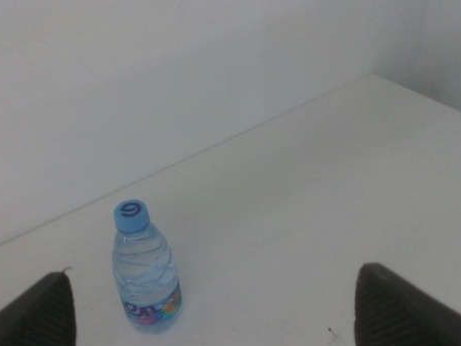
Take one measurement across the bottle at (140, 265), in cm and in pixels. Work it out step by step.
Actual size ≈ 6.2 cm
Opposite edges: (113, 272), (173, 257)
Apparent size = √((173 − 113)² + (272 − 257)²) = 62 px
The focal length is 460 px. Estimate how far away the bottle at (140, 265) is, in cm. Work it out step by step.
Distance = focal length × actual size ÷ apparent size = 460 × 6.2 ÷ 62 = 46.0 cm
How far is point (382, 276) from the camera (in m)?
0.106
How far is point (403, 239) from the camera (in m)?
0.577
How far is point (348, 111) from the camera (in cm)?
81.1
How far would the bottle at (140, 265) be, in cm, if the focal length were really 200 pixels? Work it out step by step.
Distance = focal length × actual size ÷ apparent size = 200 × 6.2 ÷ 62 = 20.0 cm
